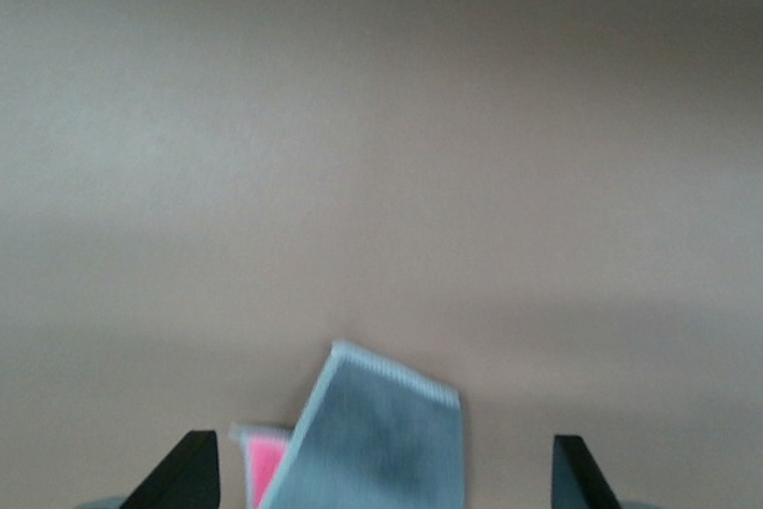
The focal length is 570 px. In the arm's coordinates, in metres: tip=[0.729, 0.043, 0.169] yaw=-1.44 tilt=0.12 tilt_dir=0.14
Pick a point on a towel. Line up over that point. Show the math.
Towel: pixel (365, 474)
Spot straight below the gripper: (408, 343)
Offset right in the picture ≈ -0.025 m
Offset up in the picture ≈ -0.074 m
Picture right, in the arm's axes = (cos(yaw), sin(yaw)) = (cos(-1.44), sin(-1.44)) = (0.130, -0.991)
Picture up, in the arm's axes = (-sin(yaw), cos(yaw)) = (0.991, 0.130)
Move = offset right · picture right + offset up · picture up = -0.025 · (0.130, -0.991) + (-0.074) · (0.991, 0.130) = (-0.077, 0.015) m
Goal = tip + move = (0.729, 0.043) + (-0.077, 0.015) = (0.652, 0.058) m
Distance to move = √((-0.077)² + 0.015²) = 0.078 m
Already lined up (within 0.02 m)? 0.078 ≥ 0.02, so no
